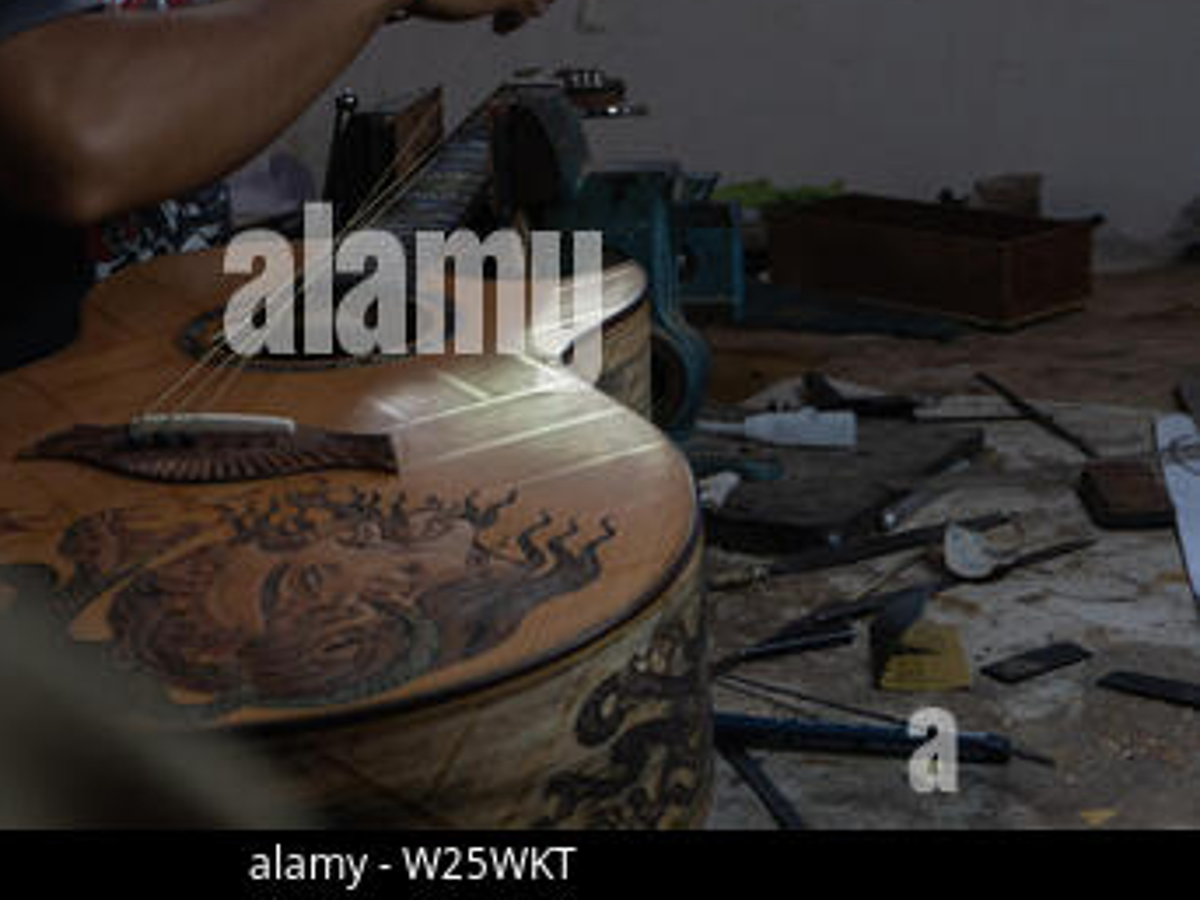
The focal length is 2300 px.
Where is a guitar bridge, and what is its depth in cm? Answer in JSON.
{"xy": [215, 450], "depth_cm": 114.4}
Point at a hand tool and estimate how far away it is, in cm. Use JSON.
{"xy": [855, 740], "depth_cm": 120.7}
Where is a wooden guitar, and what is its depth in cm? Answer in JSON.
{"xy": [362, 569], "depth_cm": 101.2}
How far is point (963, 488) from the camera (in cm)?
160.1
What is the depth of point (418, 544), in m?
1.034
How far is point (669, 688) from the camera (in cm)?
100.2
